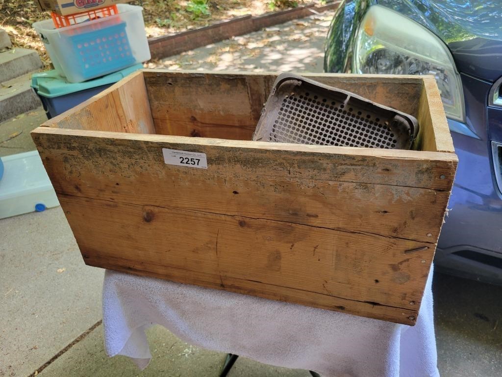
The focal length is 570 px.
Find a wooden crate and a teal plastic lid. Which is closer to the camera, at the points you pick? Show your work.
Wooden crate: pixel (252, 193), depth ≈ 89.4 cm
Teal plastic lid: pixel (65, 88), depth ≈ 191.9 cm
Comparison: 89.4 < 191.9
Closer to the camera: wooden crate
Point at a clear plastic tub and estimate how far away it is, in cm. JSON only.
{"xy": [96, 44], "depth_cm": 196.4}
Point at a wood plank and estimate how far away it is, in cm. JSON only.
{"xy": [260, 157], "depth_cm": 86.8}
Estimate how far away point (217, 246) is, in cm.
95.7
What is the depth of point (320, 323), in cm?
97.7
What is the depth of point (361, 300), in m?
0.93
